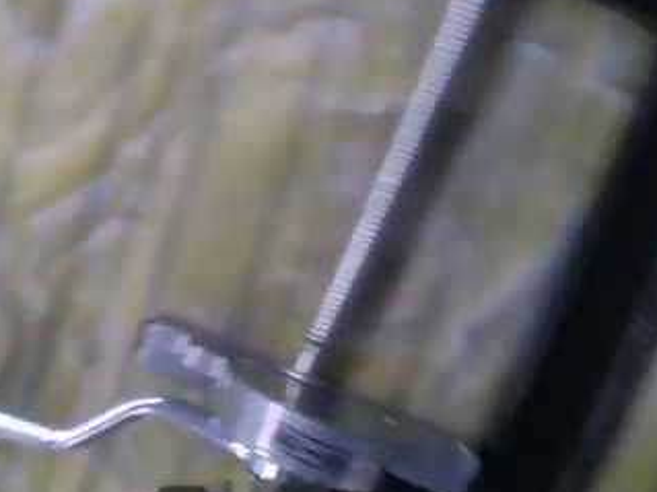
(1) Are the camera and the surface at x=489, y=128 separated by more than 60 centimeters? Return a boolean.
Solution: false
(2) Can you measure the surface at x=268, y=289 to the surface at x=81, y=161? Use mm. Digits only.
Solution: 103
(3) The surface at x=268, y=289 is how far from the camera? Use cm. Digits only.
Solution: 42.0
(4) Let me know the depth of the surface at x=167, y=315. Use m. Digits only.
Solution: 0.420
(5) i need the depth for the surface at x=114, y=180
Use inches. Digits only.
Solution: 16.3
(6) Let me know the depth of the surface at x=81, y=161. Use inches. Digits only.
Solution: 16.3
